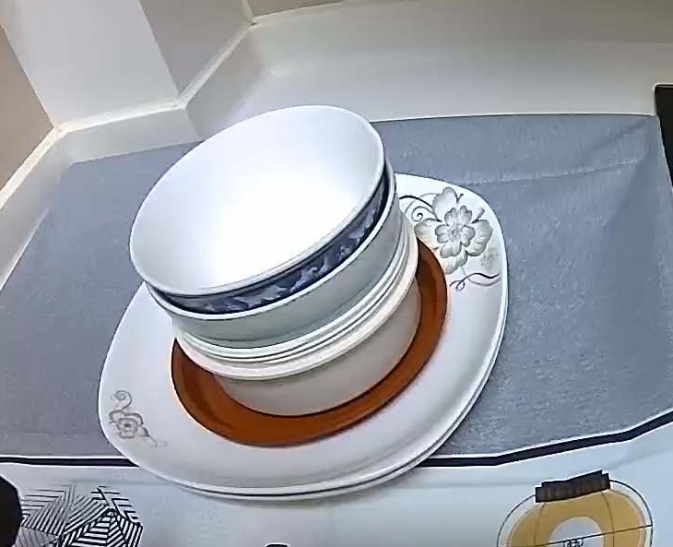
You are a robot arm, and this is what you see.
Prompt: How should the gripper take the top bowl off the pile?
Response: Grip its rim and lift gently.

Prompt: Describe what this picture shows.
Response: A leaning stack of bowls sits on a reddish-brown plate and larger white floral plates, on a grey cloth with a printed border.

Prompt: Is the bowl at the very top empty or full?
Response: The top bowl is empty.

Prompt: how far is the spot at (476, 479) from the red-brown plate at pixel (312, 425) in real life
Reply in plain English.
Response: The distance from the red-brown plate at pixel (312, 425) to the spot at (476, 479) is 0.079 m.

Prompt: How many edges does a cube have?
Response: Twelve edges.

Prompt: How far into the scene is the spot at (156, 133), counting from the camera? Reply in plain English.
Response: The distance from the camera to the spot at (156, 133) is 0.569 m.

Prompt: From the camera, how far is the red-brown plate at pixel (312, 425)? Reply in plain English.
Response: The red-brown plate at pixel (312, 425) has a depth from the camera of 0.310 m.

